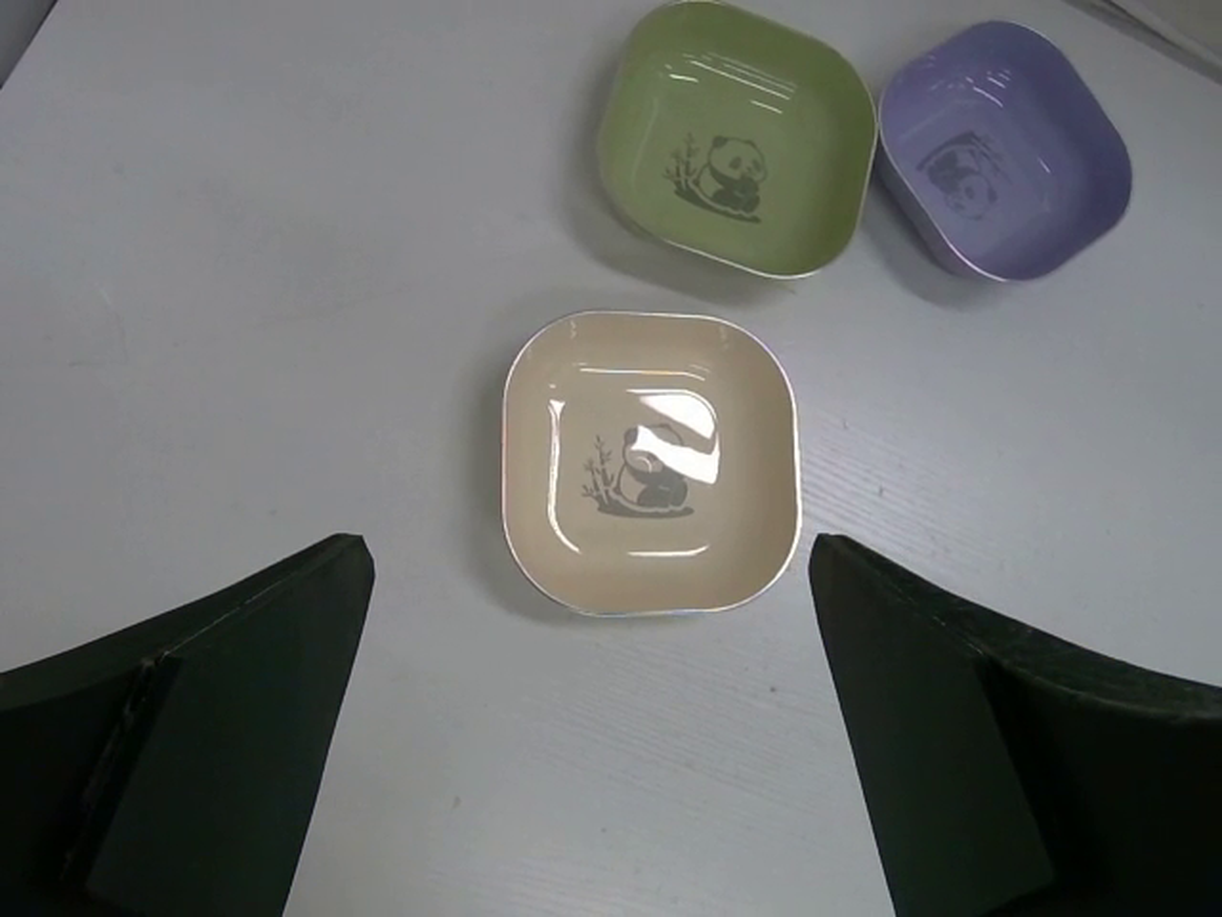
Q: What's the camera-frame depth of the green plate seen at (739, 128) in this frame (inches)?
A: around 16.5 in
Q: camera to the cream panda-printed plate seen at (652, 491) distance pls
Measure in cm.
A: around 38.1 cm
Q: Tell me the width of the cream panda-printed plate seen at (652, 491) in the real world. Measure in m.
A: around 0.147 m
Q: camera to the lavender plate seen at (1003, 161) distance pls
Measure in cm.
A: around 45.0 cm
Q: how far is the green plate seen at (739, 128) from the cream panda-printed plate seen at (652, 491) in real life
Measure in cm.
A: around 21.3 cm
